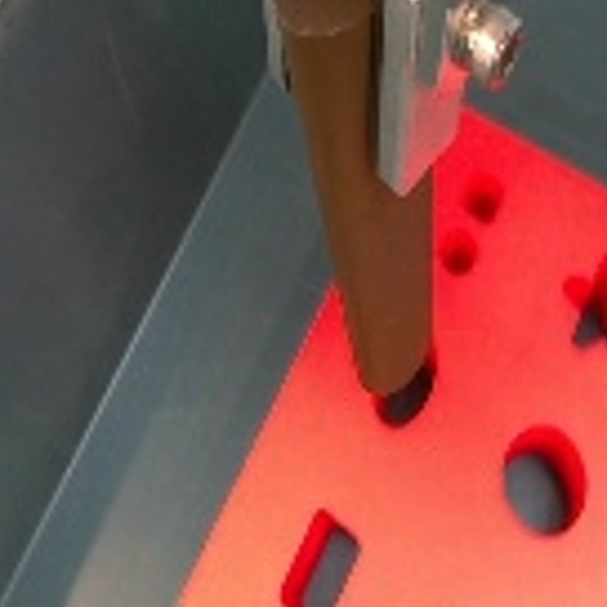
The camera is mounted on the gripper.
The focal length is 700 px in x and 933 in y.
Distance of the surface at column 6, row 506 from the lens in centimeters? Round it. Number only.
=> 37
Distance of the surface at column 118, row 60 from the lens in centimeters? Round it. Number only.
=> 36
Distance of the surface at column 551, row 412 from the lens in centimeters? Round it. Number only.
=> 31
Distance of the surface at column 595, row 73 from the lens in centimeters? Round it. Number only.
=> 40
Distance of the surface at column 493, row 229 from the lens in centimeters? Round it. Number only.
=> 33
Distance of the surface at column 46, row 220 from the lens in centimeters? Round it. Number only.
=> 35
